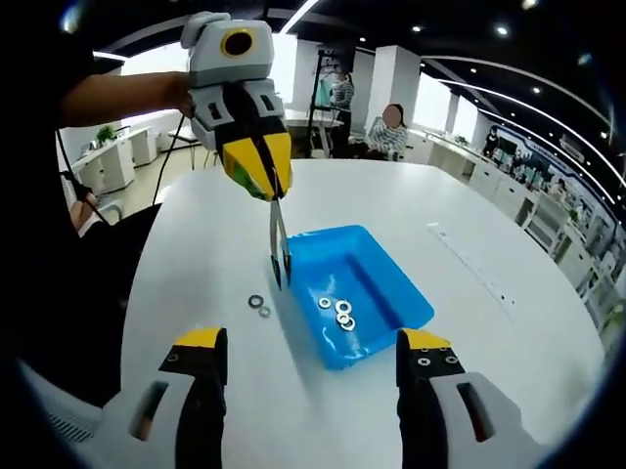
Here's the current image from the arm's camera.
**Question:** What's the distance to the point at (268, 162) from the camera position? Answer in inches. Just the number.
**Answer:** 5.2

**Question:** Which one is closer to the lens, the point at (383, 157) or the point at (411, 215), in this image?
**Answer:** point at (411, 215)

**Question:** Let me know whether the point at (418, 172) is farther from the camera than 20 inches.
**Answer:** yes

